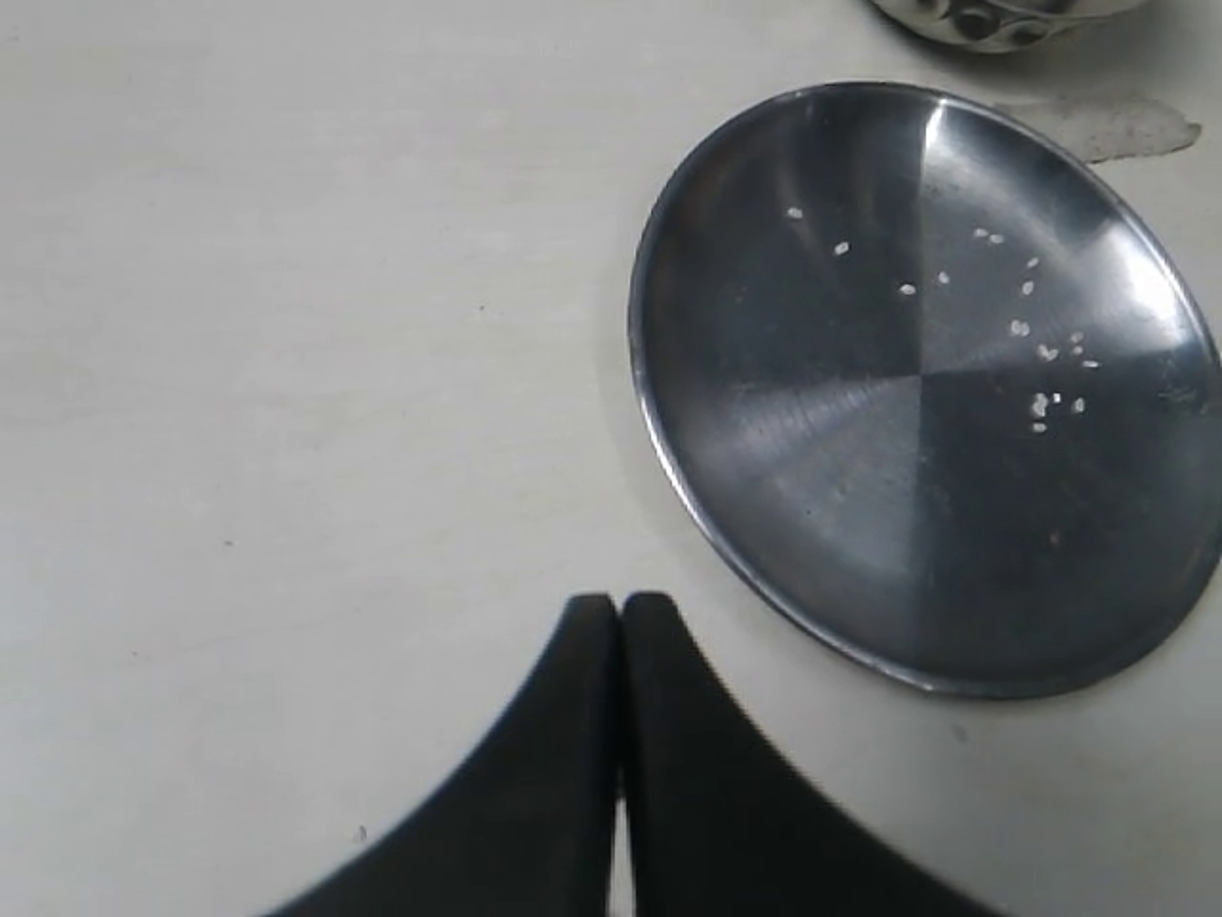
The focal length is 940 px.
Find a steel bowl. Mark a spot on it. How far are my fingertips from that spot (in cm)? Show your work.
Where the fingertips would meet: pixel (621, 667), depth ≈ 12.0 cm
Steel bowl: pixel (927, 373), depth ≈ 30.7 cm
Forward = object depth − fingertip depth = 30.7 − 12.0 = 18.7 cm
Right of the fingertips ≈ 10.2 cm
Down from the fingertips ≈ -4.6 cm
Distance = √(forward² + right² + down²) = √(18.7² + 10.2² + (-4.6)²) = 21.8 cm
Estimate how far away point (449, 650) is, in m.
0.239
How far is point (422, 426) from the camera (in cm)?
26.0
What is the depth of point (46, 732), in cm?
21.1
